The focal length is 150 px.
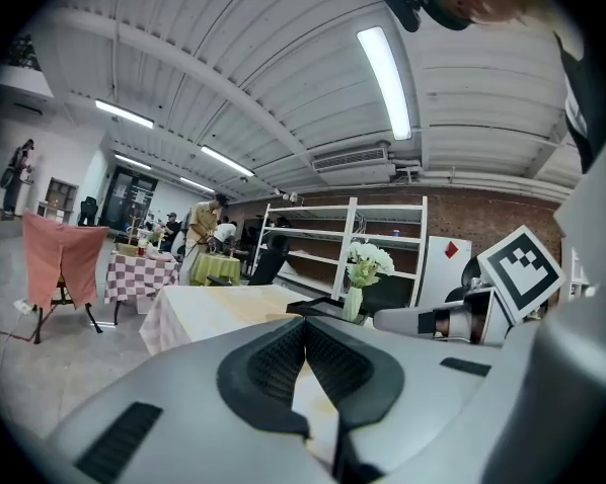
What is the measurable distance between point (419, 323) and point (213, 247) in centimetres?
250.3

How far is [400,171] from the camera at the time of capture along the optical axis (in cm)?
211.9

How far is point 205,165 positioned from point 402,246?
496.7cm

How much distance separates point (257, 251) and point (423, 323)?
11.031ft

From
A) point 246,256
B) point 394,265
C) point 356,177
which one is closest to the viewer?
point 394,265

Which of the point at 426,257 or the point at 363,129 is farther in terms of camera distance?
the point at 363,129

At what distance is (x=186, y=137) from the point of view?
2443 millimetres

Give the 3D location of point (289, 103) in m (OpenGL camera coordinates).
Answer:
(-0.180, 1.846, -1.627)

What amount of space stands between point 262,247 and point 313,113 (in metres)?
2.614

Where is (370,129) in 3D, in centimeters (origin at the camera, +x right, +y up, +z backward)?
(94.4, 159.0, -176.4)

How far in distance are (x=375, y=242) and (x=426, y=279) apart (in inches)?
35.33

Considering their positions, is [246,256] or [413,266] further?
[246,256]

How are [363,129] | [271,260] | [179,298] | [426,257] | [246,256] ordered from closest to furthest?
[179,298]
[271,260]
[426,257]
[363,129]
[246,256]

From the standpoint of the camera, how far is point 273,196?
4268 mm

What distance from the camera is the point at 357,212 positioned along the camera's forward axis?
2.286 metres

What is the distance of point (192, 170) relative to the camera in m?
3.952

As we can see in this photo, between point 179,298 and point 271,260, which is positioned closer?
point 179,298

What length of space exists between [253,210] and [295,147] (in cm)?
288.7

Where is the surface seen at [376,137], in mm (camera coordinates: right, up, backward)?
(1031, 1478, -1787)

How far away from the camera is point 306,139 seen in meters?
2.283

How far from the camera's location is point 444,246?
1.358 meters

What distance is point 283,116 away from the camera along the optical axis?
1878 mm

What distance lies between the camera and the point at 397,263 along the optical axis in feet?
6.907
